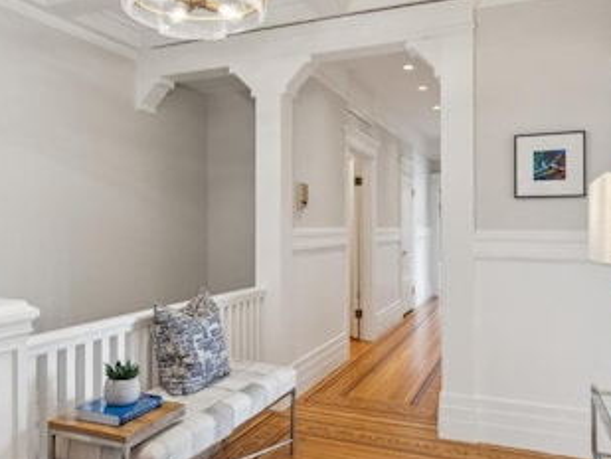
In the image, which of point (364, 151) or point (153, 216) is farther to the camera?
point (364, 151)

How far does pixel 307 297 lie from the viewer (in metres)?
4.19

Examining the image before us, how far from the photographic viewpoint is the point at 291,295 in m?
3.85

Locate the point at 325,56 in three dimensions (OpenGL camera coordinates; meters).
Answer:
(0.13, 1.22, -3.61)

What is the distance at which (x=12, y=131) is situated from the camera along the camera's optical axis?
10.4 ft

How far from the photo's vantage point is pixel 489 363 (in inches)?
125

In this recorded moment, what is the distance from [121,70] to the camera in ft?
13.2

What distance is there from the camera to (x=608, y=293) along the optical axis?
2.96 m

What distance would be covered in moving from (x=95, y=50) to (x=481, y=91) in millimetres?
2757

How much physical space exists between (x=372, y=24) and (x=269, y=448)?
2.70 meters

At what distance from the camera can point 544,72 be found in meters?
3.06

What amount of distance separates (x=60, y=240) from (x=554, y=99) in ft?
10.8

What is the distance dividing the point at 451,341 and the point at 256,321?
1320 mm

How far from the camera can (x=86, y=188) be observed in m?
3.72

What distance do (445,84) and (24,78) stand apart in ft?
8.77

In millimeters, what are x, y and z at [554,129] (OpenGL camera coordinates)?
(1450, 583, -3035)

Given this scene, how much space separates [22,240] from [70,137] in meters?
0.81

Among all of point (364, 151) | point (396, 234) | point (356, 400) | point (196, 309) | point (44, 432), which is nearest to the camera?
point (44, 432)

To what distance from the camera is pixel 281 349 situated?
369cm

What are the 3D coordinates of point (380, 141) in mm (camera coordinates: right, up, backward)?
(939, 1112, -6510)

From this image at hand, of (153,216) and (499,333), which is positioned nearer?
(499,333)

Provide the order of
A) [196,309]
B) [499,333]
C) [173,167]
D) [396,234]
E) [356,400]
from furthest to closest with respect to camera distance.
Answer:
[396,234] → [173,167] → [356,400] → [499,333] → [196,309]

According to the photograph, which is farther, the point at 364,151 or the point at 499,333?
the point at 364,151
